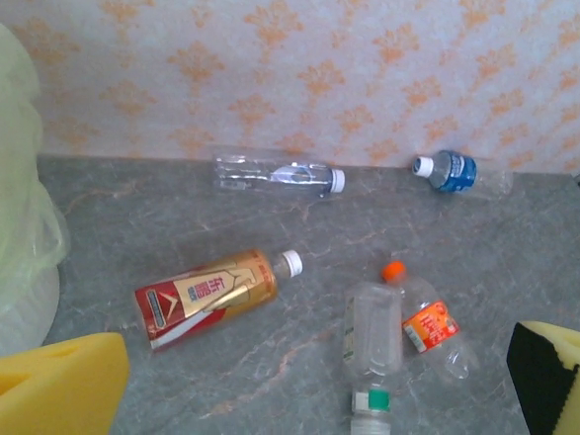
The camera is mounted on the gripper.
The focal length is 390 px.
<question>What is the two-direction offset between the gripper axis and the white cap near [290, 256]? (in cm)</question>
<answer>3.0 centimeters left and 18.8 centimeters down</answer>
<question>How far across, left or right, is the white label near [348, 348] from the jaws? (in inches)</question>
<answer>1.4 inches right</answer>
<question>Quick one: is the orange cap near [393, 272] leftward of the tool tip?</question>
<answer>nope</answer>
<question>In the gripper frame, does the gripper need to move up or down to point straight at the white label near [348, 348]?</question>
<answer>down</answer>
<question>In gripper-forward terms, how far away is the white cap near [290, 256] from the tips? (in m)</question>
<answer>around 0.312 meters</answer>
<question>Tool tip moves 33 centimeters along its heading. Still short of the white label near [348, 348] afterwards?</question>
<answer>nope</answer>
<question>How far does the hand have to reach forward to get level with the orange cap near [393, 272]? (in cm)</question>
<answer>around 34.4 centimeters</answer>
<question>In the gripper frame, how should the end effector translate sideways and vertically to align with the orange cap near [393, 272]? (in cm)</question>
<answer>10.0 centimeters right and 23.3 centimeters down</answer>
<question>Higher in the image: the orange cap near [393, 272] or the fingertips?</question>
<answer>the orange cap near [393, 272]</answer>
